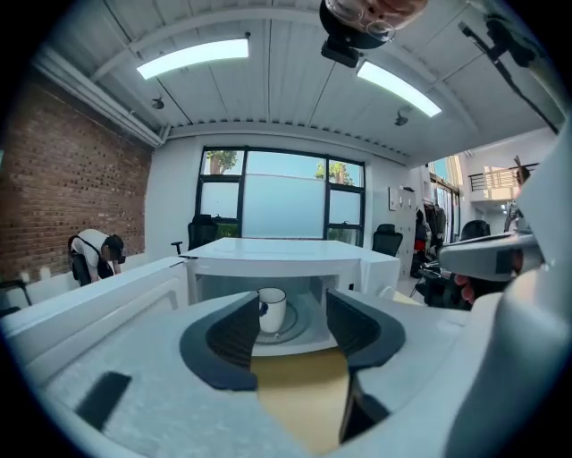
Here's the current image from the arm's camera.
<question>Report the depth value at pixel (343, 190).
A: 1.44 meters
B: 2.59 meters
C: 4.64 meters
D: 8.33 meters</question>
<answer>B</answer>
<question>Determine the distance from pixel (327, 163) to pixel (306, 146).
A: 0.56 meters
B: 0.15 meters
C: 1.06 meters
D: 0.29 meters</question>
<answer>A</answer>
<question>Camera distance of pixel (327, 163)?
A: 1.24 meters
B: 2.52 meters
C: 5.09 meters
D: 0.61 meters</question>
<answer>B</answer>
